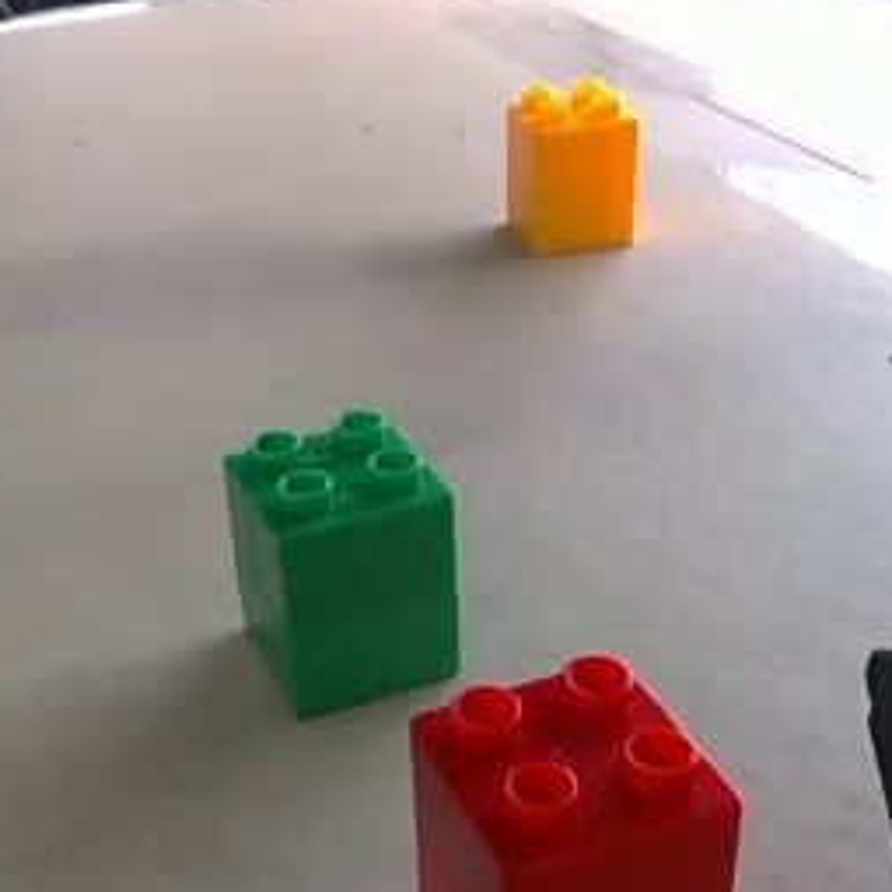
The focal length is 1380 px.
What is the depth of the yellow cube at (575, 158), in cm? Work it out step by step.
Real span ≈ 4.8 cm
Edge pixels: (575, 82), (575, 253)
Span in pixels = 253 − 82 = 171 px
Distance from the camera = focal length × real span ÷ span in pixels = 1380 × 4.8 ÷ 171 = 38.7 cm
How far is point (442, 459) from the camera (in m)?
0.300
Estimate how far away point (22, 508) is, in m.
0.304
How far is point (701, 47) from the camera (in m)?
0.565
